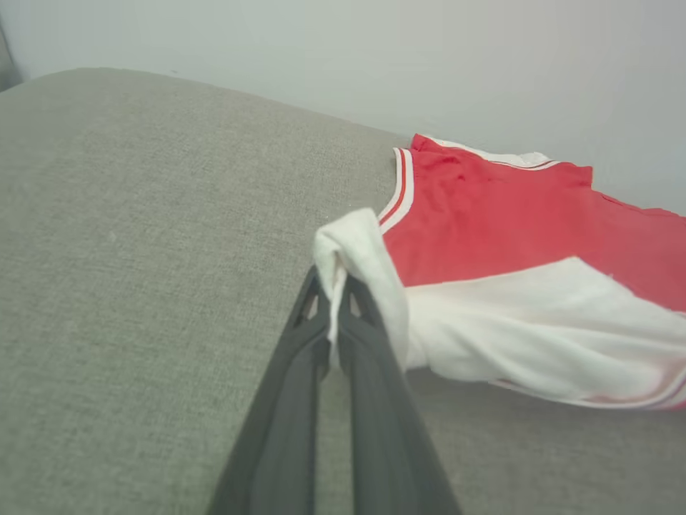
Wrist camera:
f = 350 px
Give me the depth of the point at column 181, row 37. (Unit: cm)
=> 50.9 cm
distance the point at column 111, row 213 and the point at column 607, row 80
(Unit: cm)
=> 62.6 cm
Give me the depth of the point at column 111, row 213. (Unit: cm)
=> 20.2 cm
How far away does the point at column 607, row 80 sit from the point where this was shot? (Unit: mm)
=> 477 mm
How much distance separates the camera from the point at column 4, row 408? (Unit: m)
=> 0.128 m
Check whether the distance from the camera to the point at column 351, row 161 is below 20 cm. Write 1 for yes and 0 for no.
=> 0
